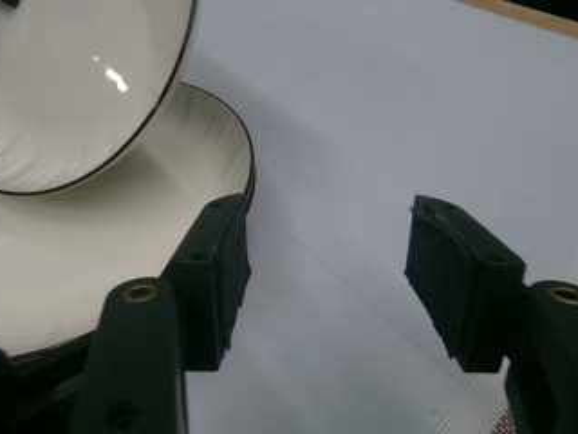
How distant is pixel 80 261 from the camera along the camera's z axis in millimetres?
195

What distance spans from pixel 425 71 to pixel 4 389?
1.102ft

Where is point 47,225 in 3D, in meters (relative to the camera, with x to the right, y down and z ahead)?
(-0.128, 0.004, 0.210)

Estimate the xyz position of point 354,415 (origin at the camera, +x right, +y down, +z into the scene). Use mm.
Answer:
(25, 75, 148)

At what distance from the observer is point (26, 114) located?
0.700 ft

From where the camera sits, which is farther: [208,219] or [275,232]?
[275,232]

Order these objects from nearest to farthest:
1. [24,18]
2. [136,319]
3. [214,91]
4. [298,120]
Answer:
[136,319], [24,18], [298,120], [214,91]

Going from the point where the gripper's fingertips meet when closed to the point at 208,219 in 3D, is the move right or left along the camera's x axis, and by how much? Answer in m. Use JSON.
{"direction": "left", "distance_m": 0.030}

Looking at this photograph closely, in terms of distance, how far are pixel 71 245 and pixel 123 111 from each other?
73mm

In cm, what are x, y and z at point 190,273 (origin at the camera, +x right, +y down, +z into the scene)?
(-1.8, 1.1, 7.4)

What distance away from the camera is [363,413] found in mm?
149

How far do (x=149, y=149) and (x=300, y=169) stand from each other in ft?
0.31

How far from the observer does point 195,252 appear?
77 millimetres

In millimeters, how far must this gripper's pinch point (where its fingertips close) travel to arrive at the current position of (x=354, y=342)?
75

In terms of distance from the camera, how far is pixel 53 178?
19.7 centimetres

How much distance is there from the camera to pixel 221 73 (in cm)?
32.3

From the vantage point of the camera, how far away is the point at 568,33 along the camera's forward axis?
0.38 meters

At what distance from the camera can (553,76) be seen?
310 mm

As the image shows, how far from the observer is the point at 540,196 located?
221 mm

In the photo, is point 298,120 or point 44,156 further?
point 298,120

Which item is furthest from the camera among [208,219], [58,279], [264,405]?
[58,279]

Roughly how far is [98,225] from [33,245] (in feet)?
0.11

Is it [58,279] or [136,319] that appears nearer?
[136,319]

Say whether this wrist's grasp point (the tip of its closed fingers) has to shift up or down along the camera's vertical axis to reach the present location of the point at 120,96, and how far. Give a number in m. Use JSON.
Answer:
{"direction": "up", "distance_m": 0.067}

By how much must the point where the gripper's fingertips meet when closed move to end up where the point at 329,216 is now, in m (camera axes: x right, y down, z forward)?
(0.011, -0.007, 0.105)

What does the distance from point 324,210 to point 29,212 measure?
0.529ft

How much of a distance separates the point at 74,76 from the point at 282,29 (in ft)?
0.74
